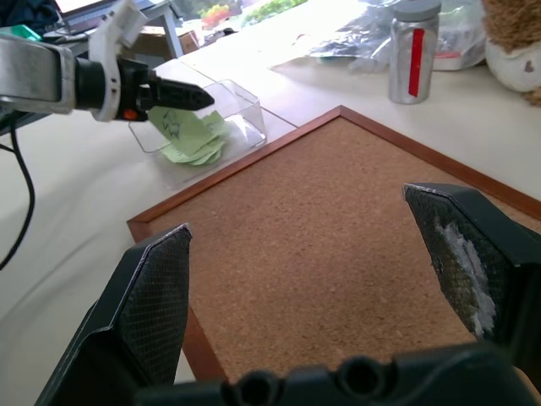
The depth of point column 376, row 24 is 53 cm.
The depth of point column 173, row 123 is 39 cm.
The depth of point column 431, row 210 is 8 cm.
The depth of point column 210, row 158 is 40 cm.
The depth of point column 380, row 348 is 22 cm.
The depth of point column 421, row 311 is 23 cm.
